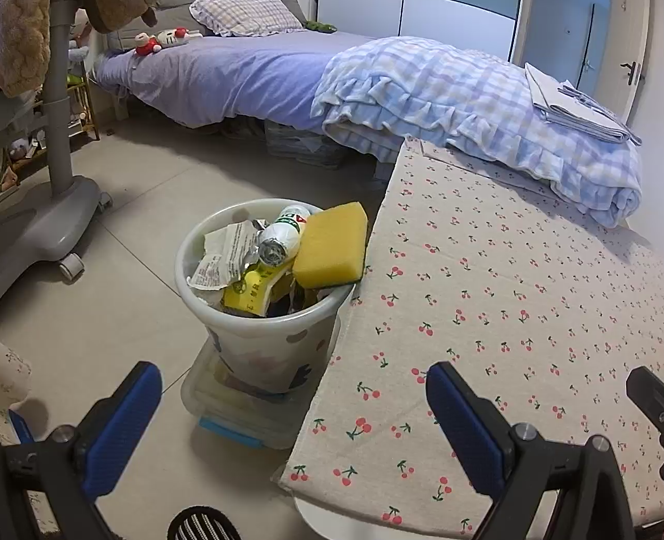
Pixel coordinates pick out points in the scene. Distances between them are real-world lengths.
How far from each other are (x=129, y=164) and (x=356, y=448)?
1.240 meters

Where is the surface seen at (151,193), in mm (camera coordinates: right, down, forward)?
(-562, -246, 872)

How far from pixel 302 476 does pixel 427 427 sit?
9.7 cm

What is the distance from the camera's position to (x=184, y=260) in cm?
29.9

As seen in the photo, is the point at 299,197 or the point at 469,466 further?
the point at 299,197

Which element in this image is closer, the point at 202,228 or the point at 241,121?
the point at 202,228

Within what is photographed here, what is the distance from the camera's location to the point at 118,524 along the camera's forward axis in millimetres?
292

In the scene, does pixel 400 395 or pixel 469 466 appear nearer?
pixel 469 466

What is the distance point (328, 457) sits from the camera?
0.181 m

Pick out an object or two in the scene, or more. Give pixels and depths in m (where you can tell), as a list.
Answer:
- yellow wrapper (249, 295): 0.293 m
- white trash bin (222, 319): 0.253 m
- white bottle (283, 240): 0.277 m
- grey wheeled stand (42, 219): 0.572 m
- clear plastic box (234, 412)
- bed (306, 74): 0.687 m

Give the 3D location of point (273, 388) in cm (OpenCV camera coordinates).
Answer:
(-7.2, 15.0, 37.9)

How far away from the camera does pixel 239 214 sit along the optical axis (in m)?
0.370

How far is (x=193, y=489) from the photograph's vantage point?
1.224 feet

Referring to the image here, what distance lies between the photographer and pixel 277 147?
3.421ft

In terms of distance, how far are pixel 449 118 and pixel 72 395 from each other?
872mm

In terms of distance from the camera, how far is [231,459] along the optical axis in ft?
1.381

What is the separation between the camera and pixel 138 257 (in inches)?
26.88

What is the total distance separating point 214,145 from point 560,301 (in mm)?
1212
